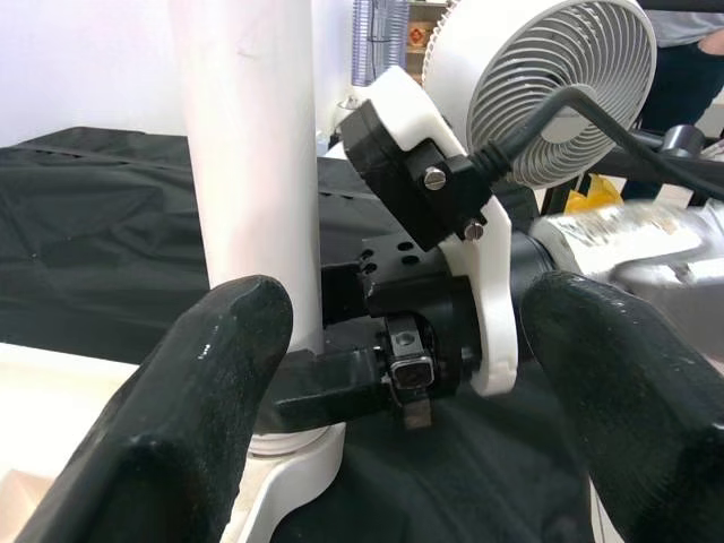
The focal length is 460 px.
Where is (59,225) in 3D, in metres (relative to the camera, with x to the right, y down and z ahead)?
(-0.257, -0.038, 0.380)

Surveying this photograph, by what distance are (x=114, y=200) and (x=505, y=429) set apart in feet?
1.278

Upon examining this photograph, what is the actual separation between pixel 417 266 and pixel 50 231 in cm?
35.3

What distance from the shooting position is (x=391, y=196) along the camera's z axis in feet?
0.446

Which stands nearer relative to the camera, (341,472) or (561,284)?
(561,284)

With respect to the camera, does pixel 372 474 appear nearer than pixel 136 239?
Yes

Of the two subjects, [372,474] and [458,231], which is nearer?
[458,231]

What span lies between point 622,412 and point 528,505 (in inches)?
5.71

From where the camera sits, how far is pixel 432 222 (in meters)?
0.140

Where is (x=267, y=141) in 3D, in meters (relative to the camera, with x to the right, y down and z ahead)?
(-0.032, -0.042, 0.148)

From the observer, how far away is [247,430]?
0.074 m

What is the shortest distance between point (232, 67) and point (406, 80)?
2.07 inches

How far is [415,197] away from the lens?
134 millimetres

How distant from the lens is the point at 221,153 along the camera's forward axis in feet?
0.492

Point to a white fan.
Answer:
(554,79)

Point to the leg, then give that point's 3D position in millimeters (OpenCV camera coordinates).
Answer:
[243, 148], at (-40, -40, 148)

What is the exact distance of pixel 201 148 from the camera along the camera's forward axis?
0.502 feet

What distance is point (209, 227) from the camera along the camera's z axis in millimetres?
165

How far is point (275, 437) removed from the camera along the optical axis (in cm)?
16.4
